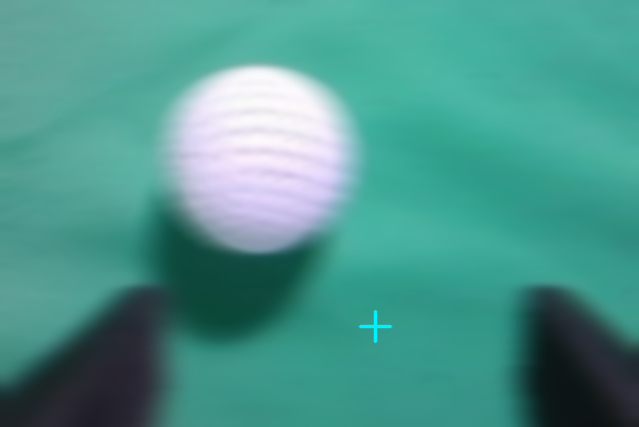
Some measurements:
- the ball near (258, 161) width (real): 38mm.
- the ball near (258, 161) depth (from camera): 155mm.
